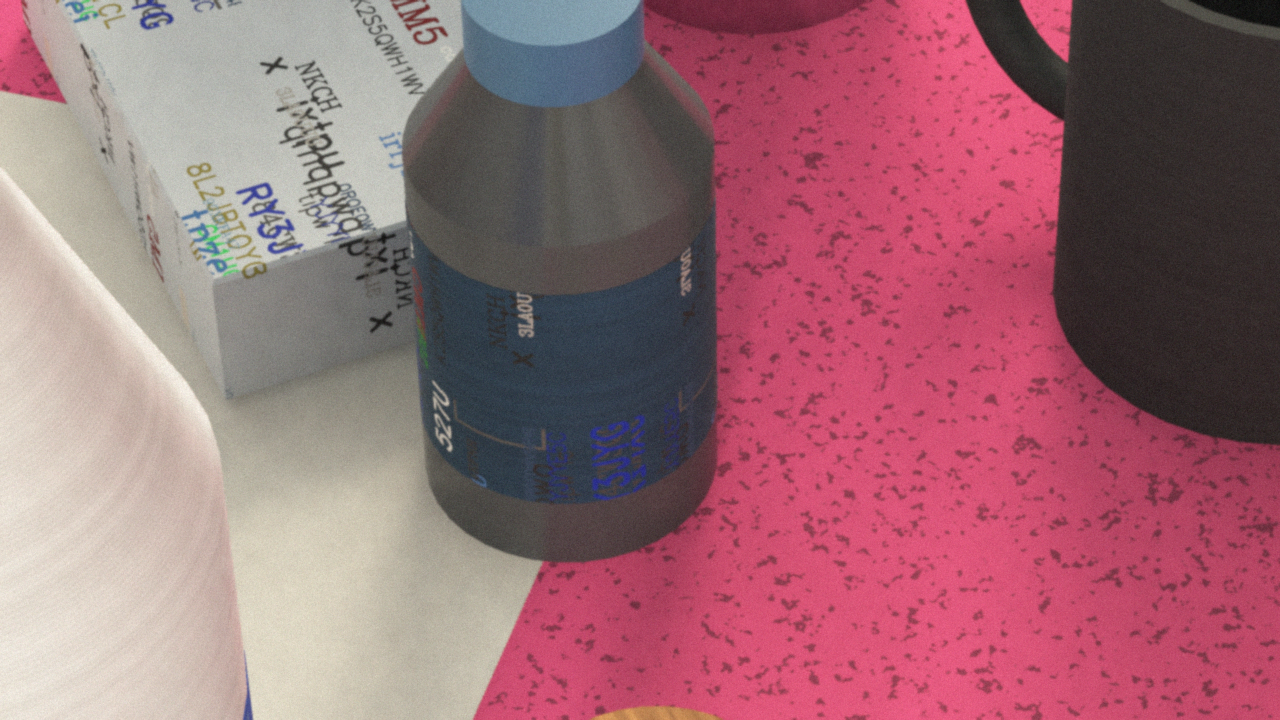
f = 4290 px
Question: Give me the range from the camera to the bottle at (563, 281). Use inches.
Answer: About 28 in

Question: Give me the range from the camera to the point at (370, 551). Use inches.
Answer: About 30 in

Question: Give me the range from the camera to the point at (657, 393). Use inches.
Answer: About 29 in

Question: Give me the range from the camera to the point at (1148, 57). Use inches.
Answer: About 29 in

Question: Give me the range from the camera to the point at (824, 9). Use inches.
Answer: About 34 in

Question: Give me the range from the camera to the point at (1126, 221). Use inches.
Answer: About 30 in

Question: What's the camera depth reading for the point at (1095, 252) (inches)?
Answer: About 30 in

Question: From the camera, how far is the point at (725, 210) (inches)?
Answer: About 32 in

